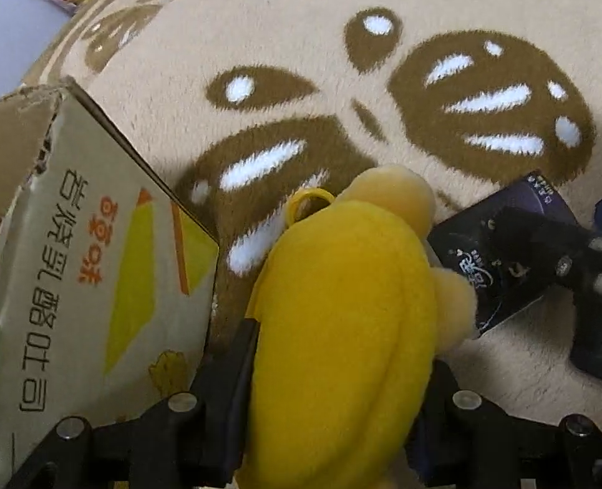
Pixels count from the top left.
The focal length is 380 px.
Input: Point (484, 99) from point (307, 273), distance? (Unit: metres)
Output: About 0.156 metres
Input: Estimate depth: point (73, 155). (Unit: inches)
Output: About 3.0 inches
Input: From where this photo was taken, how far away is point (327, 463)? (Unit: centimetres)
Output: About 7.2 centimetres
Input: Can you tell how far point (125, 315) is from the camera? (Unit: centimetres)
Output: About 10.2 centimetres
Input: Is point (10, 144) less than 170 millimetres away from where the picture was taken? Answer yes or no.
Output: Yes
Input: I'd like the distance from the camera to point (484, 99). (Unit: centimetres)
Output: About 17.9 centimetres
